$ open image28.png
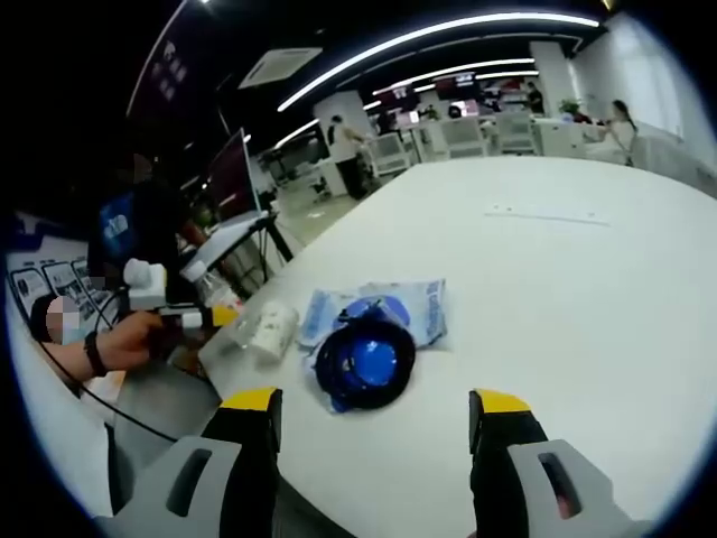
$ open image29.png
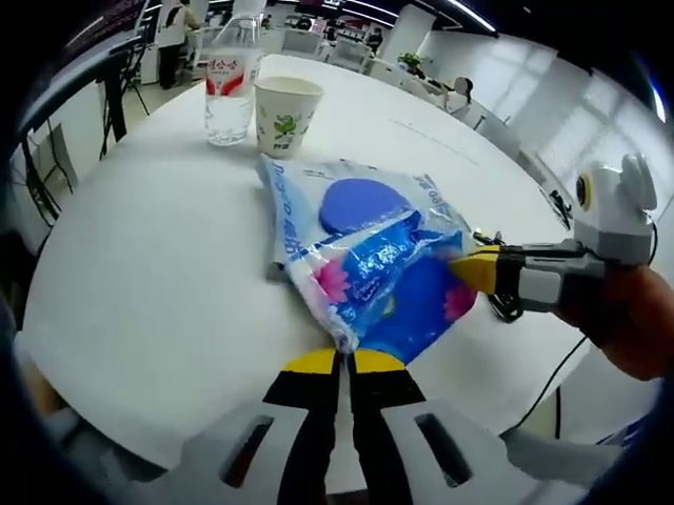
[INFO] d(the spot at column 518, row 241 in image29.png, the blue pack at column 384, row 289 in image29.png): 0.38 meters
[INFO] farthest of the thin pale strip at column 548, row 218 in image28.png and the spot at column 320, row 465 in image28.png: The thin pale strip at column 548, row 218 in image28.png
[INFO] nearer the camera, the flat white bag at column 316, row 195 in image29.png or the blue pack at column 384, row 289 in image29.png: The blue pack
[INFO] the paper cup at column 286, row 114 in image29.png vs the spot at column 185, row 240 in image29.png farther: The paper cup at column 286, row 114 in image29.png
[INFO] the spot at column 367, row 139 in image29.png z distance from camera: 0.33 meters
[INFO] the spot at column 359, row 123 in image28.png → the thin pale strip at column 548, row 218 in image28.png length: 4.54 meters
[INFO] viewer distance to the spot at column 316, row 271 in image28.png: 0.52 meters
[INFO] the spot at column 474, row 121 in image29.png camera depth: 2.53 meters
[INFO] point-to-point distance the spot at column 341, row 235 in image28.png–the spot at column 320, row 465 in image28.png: 0.55 meters
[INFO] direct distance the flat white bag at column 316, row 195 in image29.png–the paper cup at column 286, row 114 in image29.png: 0.09 meters
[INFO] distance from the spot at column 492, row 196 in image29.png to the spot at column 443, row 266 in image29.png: 0.38 meters
